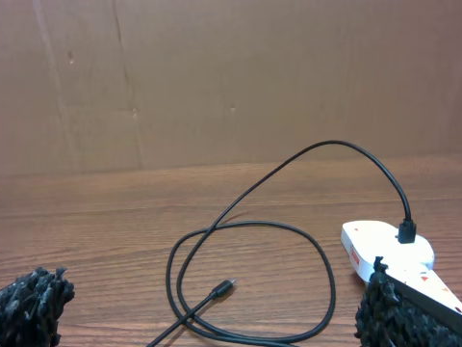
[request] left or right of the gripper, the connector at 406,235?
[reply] right
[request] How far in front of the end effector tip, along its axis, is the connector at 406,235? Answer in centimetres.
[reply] 16.5 cm
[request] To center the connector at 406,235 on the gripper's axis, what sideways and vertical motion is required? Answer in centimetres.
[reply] right by 17.6 cm, down by 10.0 cm
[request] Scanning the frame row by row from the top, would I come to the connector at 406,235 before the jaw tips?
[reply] yes
